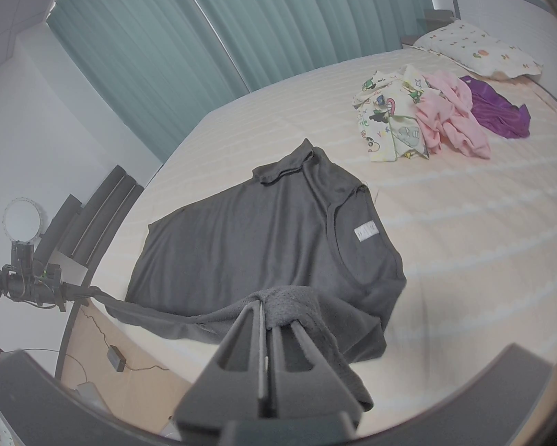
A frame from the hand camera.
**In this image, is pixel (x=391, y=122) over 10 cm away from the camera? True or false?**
True.

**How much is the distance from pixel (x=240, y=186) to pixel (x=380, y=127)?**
33.8 cm.

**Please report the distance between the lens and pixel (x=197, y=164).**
63.0 cm.

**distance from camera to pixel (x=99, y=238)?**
131.6 cm.

